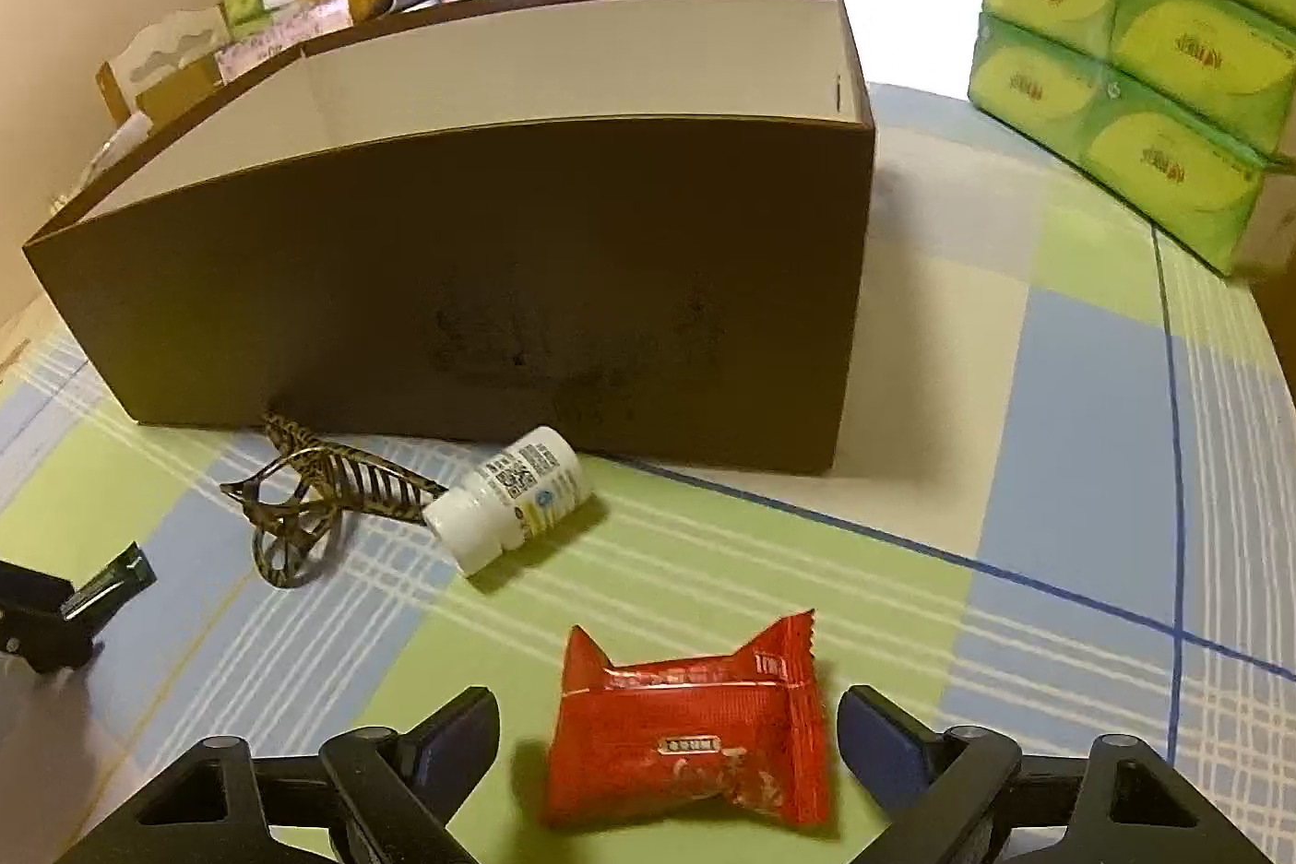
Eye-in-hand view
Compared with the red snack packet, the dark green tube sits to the left in the photo.
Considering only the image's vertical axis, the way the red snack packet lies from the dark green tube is down.
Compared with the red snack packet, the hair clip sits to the left in the photo.
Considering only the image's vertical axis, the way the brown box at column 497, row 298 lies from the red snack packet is up.
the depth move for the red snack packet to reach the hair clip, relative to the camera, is farther
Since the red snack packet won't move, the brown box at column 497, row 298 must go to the right in the image to meet it.
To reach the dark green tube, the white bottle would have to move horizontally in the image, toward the left.
